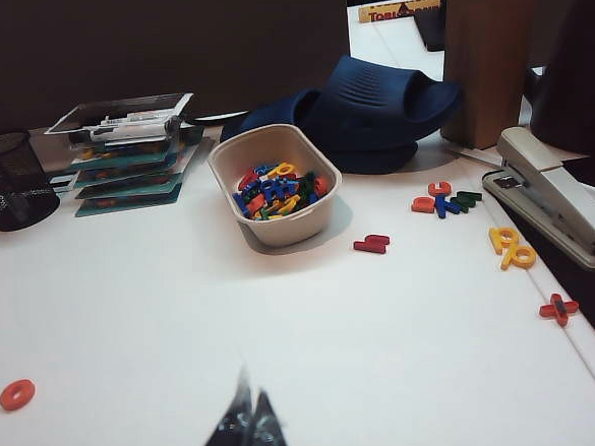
At what distance from the camera does point (140, 437) appear (mm)? 317
If you measured straight from point (219, 28) to point (51, 233) with a ruler, what would you get (mm)? 359
What distance is there between point (209, 34) and point (140, 437) (mm)? 545
